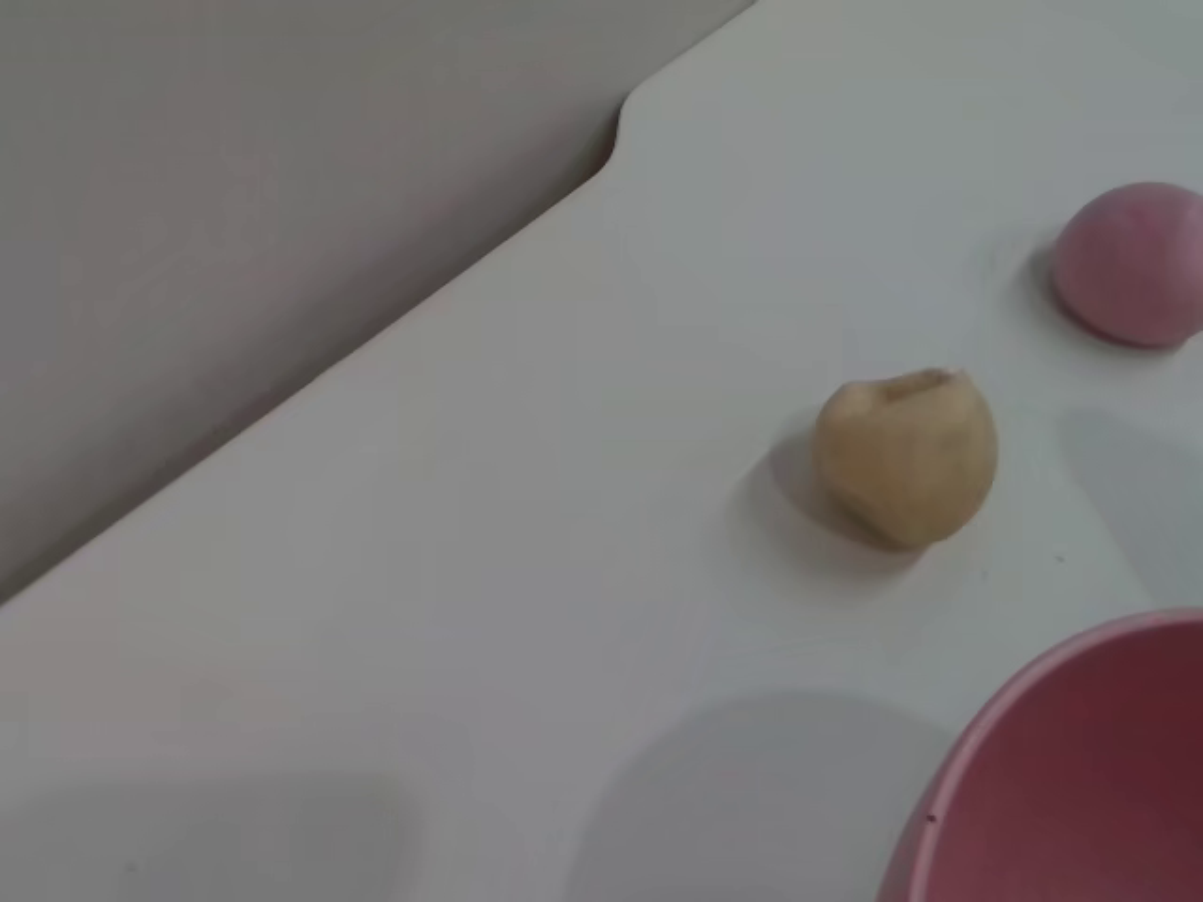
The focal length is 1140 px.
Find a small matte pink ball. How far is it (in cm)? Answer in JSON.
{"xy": [1132, 262], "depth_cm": 42.1}
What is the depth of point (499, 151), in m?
0.448
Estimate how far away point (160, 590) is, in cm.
34.2
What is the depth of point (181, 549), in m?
0.351
